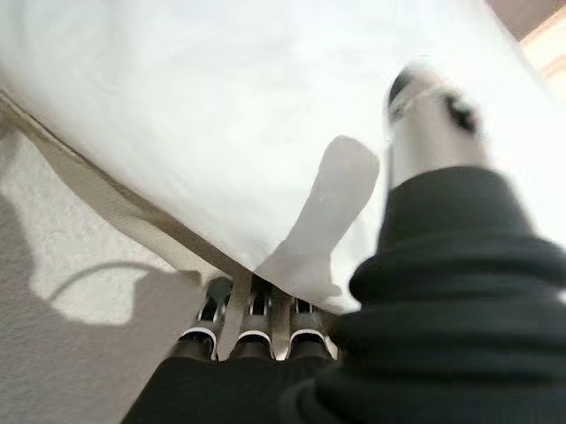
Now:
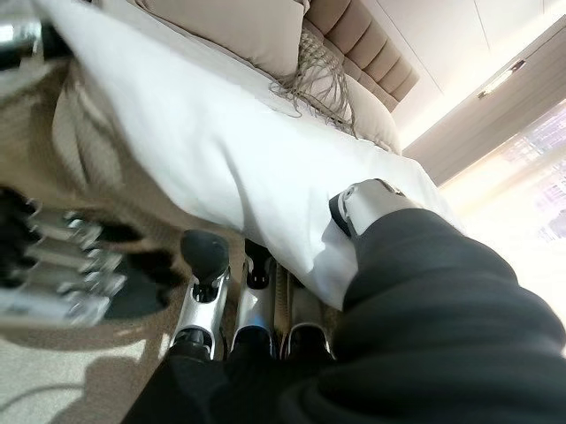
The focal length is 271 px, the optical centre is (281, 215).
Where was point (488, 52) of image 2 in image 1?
out of view
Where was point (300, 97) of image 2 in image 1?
out of view
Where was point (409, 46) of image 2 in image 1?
out of view
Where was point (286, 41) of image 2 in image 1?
out of view
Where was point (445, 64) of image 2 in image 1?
out of view
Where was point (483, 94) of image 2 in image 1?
out of view
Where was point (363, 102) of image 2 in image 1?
out of view
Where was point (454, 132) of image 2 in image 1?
out of view
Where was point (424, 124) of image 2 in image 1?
out of view
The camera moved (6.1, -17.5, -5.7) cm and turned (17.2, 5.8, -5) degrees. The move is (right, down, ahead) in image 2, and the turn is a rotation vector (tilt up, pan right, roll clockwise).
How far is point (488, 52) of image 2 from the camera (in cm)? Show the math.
Match in image 1: out of view, so can't triangulate
Estimated depth: about 199.8 cm
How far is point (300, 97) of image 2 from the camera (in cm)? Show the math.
Match in image 1: out of view, so can't triangulate
Estimated depth: about 113.0 cm
